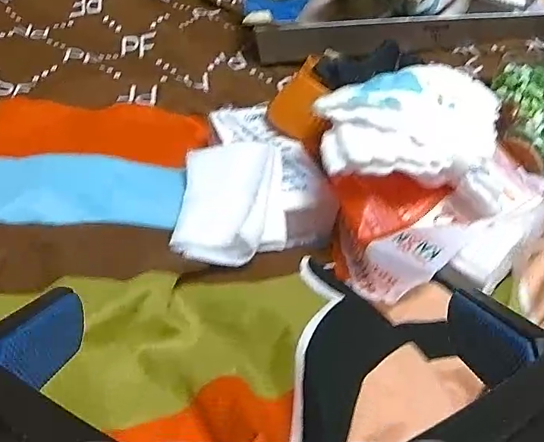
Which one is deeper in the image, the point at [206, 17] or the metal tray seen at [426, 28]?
point at [206, 17]
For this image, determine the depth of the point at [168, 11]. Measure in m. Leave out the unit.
0.576
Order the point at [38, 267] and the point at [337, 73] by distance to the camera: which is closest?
point at [38, 267]
